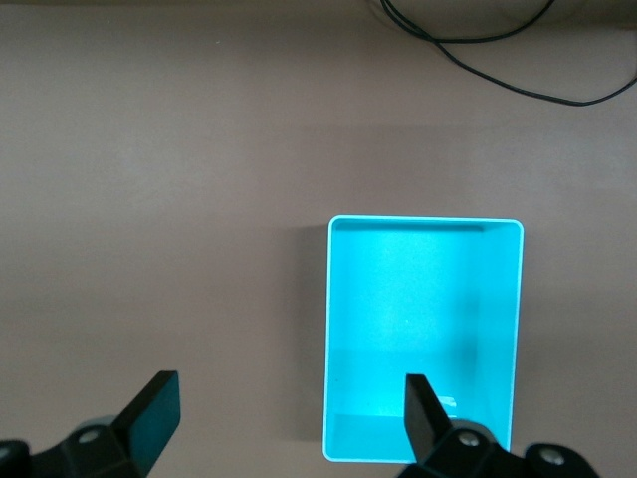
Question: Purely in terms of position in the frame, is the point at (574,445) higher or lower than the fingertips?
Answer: Lower.

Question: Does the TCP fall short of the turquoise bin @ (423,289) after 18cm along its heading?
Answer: Yes.

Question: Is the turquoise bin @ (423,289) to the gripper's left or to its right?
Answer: Right.

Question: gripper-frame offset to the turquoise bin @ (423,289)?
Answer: 16.9cm to the right / 6.2cm down / 41.0cm forward.

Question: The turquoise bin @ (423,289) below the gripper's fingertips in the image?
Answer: No.

